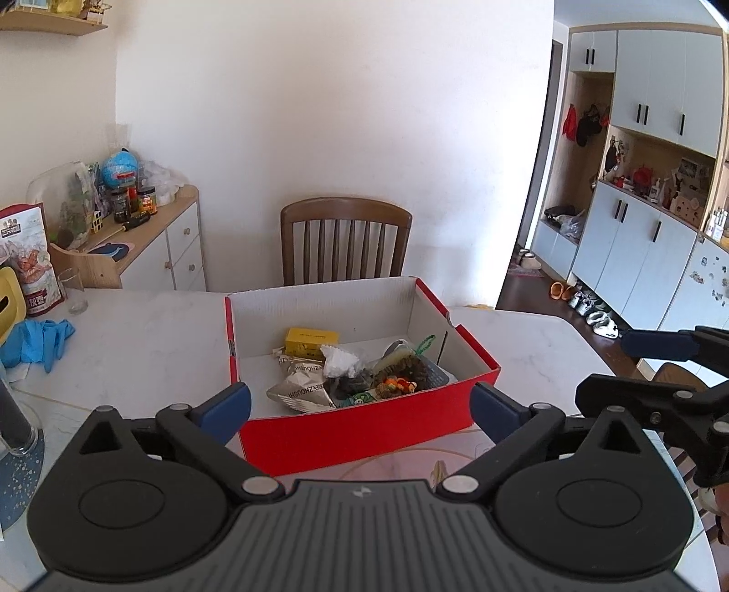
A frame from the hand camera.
Which object lies further away from the lens, the white marble table near <137, 337> or the red cardboard box near <360, 433>?

white marble table

From the camera, how far is the silver foil packet near <299, 392>? Report lengths in inches. Just the number.

15.3

Next: the wooden chair near <344, 242> or the crumpled white wrapper near <340, 360>, which is closer to the camera?

crumpled white wrapper

Which sits closer to the camera, the cluttered sideboard near <155, 228> or the yellow packet near <311, 342>, in this frame?

yellow packet

How far from the camera would you say the spot at pixel <202, 342> is? Report lengths in inches. Just the number.

19.5

